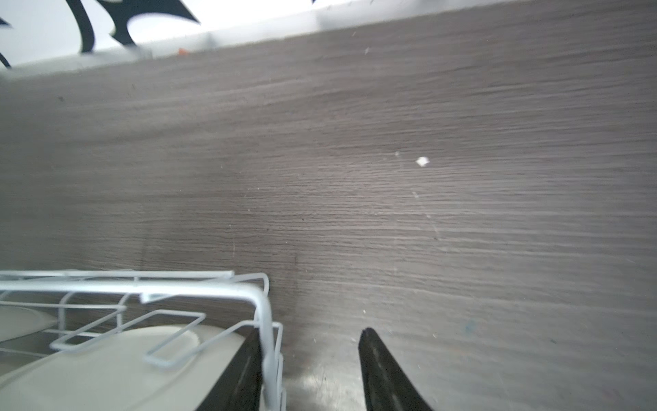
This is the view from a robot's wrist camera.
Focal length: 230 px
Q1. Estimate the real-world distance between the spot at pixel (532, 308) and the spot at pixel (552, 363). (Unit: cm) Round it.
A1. about 3 cm

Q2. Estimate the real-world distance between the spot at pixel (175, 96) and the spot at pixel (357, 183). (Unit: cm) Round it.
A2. about 21 cm

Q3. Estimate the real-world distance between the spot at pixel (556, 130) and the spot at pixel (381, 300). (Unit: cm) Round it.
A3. about 17 cm

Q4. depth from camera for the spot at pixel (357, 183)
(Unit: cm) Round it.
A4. about 19 cm

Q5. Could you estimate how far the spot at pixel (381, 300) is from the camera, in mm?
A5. about 185 mm

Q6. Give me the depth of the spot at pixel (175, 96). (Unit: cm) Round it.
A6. about 24 cm

